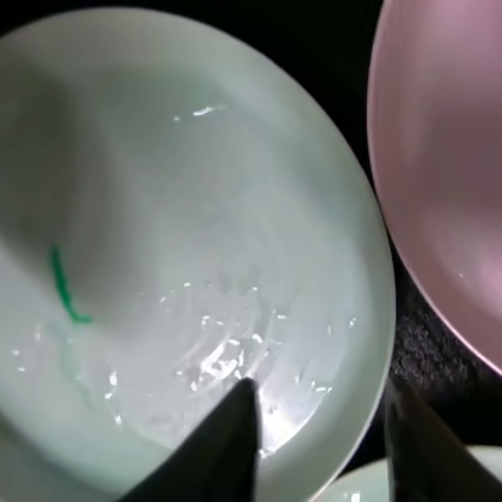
Input: Where's the glossy round mint plate at pixel (124, 225) relative to the claw, left or right? Return JSON.
Output: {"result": "left"}
Input: How far ahead along the tool axis is the glossy round mint plate at pixel (124, 225) from the TCP in mm? Return JSON.
Output: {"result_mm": 81}
